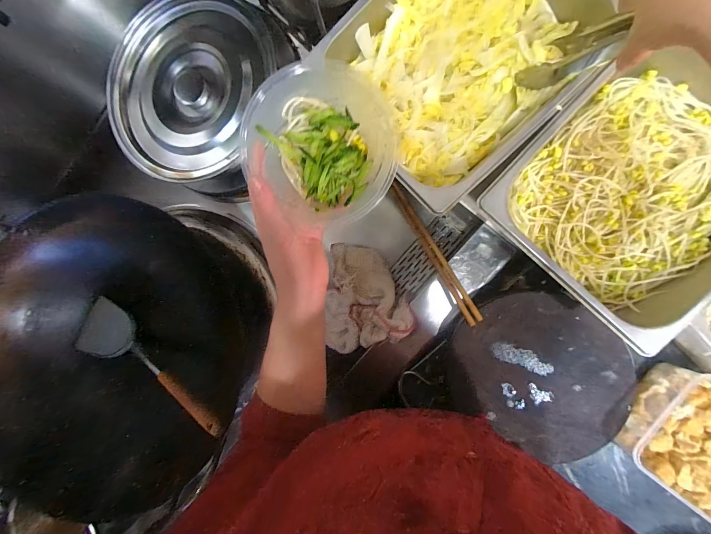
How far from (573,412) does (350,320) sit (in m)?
0.362

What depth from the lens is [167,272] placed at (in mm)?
572

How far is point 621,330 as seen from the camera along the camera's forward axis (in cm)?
37.4

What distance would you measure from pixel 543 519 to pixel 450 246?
0.397m

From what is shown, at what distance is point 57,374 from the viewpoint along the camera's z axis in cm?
48.2

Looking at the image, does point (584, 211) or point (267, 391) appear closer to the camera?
point (267, 391)

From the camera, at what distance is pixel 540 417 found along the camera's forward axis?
1.577ft

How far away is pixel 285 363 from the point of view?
1.113 feet

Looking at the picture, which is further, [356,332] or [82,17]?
[82,17]

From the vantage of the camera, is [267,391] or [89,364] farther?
[89,364]

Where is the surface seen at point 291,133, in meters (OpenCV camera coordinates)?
(-0.066, -0.137, 0.332)

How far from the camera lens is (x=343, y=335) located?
0.568m

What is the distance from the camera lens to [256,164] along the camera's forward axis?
32.2cm

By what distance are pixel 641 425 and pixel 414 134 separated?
1.709 feet

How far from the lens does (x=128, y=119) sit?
0.528 m

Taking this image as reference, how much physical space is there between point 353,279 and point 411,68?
13.23 inches

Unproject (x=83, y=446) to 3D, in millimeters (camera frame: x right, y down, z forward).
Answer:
(-457, 301, 542)

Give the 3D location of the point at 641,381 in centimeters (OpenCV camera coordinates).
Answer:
(42.5, 16.9, 47.9)

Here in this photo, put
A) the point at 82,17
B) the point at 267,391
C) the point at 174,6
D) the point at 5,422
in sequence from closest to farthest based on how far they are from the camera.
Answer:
the point at 267,391, the point at 5,422, the point at 174,6, the point at 82,17

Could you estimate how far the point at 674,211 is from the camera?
0.413m

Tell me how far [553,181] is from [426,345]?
0.996ft

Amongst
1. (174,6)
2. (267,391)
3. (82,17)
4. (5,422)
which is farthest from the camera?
(82,17)

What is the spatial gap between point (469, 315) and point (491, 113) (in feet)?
0.947
